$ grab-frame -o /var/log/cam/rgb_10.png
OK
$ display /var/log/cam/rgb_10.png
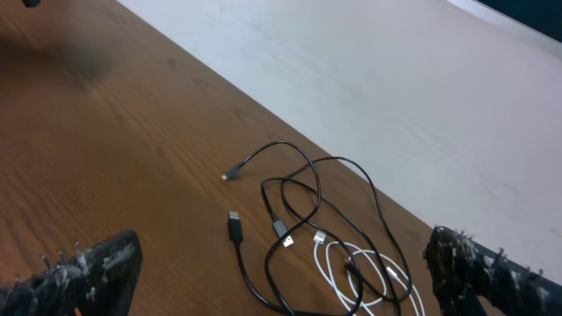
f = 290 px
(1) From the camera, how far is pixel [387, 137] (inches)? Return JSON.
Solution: {"value_in": 22.7}
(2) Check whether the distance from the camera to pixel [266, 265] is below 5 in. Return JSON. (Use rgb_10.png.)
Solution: {"value": false}
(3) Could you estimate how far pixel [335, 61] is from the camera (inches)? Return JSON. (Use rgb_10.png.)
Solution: {"value_in": 22.8}
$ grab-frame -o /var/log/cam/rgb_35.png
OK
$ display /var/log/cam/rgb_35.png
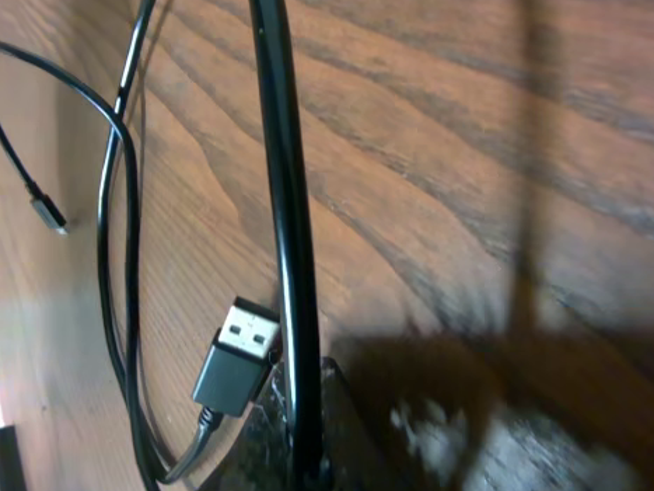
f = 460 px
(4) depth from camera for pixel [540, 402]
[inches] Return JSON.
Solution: {"value_in": 2.6}
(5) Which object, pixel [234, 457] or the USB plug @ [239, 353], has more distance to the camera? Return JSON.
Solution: {"value": "USB plug @ [239, 353]"}
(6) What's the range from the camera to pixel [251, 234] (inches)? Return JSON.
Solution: {"value_in": 4.7}
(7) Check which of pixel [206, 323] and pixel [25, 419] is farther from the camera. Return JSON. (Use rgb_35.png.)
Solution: {"value": "pixel [25, 419]"}
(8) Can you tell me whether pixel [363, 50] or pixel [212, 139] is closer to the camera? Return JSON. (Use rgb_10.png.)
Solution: {"value": "pixel [212, 139]"}
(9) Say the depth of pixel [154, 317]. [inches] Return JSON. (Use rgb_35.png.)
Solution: {"value_in": 6.6}
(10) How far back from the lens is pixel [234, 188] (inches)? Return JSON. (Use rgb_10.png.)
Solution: {"value_in": 15.4}
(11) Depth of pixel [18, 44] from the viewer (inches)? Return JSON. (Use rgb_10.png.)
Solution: {"value_in": 16.6}
